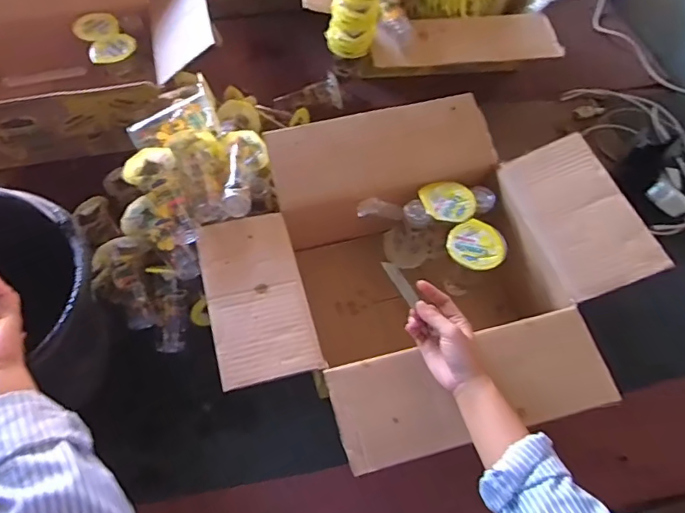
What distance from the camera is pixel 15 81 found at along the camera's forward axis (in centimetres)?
89.8

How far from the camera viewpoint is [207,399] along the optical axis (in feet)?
2.258

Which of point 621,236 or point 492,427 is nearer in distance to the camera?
point 492,427

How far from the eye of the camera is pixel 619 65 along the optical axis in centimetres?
110.6

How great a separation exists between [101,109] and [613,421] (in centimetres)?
94.8

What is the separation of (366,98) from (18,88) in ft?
2.225

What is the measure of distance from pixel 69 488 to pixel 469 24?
0.901m

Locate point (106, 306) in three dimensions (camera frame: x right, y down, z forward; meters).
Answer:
(-0.336, 0.071, 0.678)

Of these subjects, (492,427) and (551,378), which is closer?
(492,427)

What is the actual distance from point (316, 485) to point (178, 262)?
35.7 centimetres

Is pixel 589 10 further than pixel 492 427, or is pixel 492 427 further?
pixel 589 10

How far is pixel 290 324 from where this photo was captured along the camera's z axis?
60.3cm

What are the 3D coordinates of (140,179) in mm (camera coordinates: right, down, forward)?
(-269, -103, 638)

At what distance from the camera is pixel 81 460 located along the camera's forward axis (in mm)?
362

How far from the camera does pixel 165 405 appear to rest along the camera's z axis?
679 millimetres

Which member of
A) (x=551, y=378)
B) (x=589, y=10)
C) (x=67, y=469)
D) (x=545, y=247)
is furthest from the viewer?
(x=589, y=10)

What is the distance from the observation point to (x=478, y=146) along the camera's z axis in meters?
0.765

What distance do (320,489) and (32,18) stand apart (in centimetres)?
97.3

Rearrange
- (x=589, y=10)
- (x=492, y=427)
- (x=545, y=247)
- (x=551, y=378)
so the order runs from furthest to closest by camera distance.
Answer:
(x=589, y=10)
(x=545, y=247)
(x=551, y=378)
(x=492, y=427)

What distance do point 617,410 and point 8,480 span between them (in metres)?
0.804

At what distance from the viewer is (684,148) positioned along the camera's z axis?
96.9cm

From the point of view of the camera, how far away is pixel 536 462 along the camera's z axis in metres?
0.473

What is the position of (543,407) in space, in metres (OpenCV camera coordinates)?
(0.236, 0.178, 0.603)
